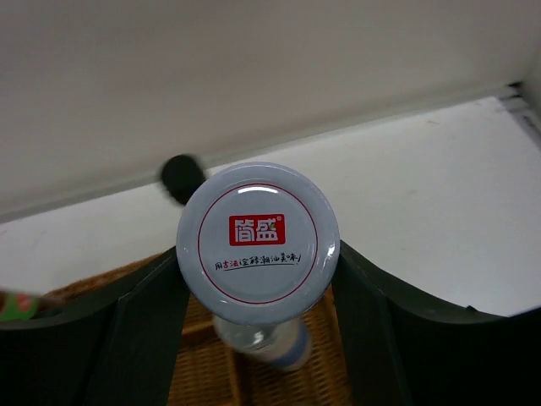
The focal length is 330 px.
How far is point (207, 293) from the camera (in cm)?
11.6
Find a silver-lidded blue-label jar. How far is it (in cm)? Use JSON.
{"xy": [258, 233], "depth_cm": 12.0}
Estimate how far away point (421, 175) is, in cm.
48.0
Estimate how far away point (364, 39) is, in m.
0.454
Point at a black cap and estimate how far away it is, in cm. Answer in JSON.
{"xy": [182, 178], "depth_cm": 22.0}
